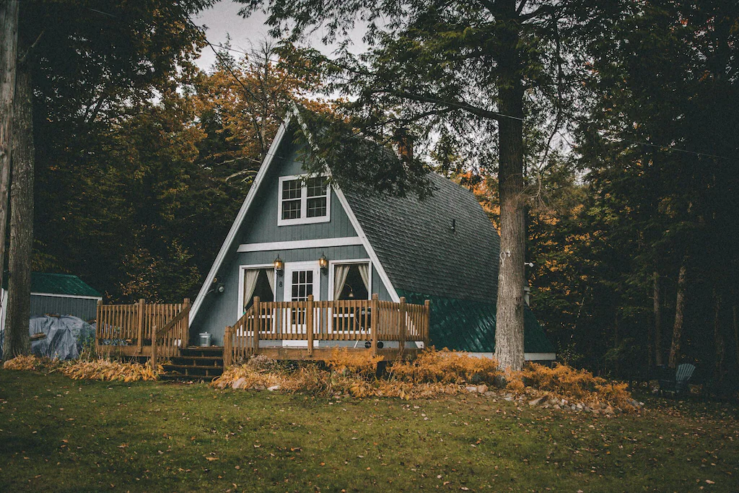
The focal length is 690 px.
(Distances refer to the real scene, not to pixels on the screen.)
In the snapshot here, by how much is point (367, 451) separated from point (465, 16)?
32.7ft

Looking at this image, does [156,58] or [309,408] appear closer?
[309,408]

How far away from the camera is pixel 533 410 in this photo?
12.7 m

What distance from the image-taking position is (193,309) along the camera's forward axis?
752 inches

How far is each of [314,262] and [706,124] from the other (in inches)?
418

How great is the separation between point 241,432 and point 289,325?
299 inches

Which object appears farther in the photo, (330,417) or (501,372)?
(501,372)

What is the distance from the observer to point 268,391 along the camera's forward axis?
13.6 metres

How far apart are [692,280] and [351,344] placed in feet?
36.1

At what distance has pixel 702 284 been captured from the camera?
21094mm

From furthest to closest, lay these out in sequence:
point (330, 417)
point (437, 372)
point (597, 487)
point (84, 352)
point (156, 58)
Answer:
point (156, 58) → point (84, 352) → point (437, 372) → point (330, 417) → point (597, 487)

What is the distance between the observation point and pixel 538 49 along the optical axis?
1388 centimetres

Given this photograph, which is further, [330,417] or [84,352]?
[84,352]

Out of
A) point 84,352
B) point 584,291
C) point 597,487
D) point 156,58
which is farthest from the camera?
point 584,291

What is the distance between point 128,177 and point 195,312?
11920 mm

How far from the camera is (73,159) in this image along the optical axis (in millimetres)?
24750

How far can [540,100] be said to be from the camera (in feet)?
52.7

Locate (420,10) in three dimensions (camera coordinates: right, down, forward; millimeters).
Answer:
(1204, -5585, 16219)

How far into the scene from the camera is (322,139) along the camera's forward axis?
53.2ft

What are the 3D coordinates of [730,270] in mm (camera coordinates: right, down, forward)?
(9198, 606, 17453)

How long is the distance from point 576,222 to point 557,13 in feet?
45.7

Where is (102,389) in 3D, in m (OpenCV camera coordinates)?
(-5.39, 2.88, 13.81)

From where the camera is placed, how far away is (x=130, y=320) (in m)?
17.5
